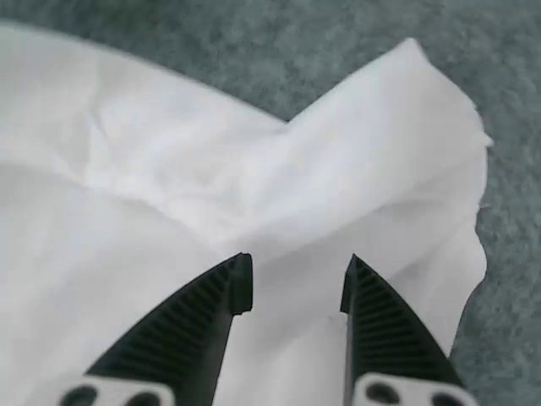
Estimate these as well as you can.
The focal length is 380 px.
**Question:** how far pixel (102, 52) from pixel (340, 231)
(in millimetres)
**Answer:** 117

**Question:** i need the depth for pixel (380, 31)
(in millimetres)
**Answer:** 164

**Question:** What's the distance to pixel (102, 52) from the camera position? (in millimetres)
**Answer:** 146

